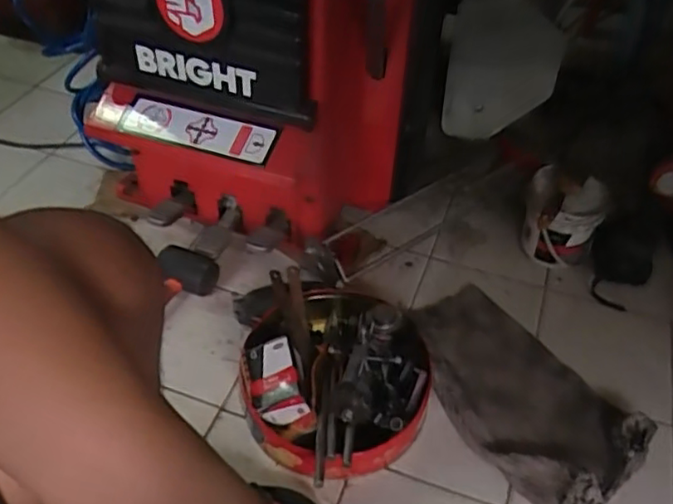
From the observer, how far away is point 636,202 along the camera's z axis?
1047mm

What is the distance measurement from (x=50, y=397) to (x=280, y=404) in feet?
1.689

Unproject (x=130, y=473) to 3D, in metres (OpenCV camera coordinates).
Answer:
(-0.090, 0.097, 0.278)

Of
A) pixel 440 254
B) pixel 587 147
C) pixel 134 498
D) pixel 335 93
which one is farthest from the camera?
pixel 587 147

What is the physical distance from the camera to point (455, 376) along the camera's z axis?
0.900 metres

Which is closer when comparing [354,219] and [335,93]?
[335,93]

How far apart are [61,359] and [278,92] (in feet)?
2.160

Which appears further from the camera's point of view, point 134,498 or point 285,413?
point 285,413

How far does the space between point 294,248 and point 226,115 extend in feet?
0.868

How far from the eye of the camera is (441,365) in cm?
90.8

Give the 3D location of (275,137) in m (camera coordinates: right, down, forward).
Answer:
(-0.083, -0.156, 0.861)

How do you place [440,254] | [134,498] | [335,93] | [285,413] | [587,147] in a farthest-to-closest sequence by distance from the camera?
[587,147]
[440,254]
[335,93]
[285,413]
[134,498]

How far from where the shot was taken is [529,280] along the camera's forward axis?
108.0 centimetres

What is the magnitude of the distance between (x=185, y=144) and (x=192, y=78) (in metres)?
0.093

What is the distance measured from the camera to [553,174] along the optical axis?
106.1cm

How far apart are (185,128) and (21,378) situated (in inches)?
27.19

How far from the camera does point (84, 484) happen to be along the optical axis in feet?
0.909

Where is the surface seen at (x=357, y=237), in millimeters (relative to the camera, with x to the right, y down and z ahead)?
(36, -25, 1089)

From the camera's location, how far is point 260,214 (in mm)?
1046

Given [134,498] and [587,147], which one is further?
[587,147]

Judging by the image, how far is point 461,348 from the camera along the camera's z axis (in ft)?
3.062

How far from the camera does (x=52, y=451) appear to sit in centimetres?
27.6

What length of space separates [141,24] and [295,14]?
255 mm
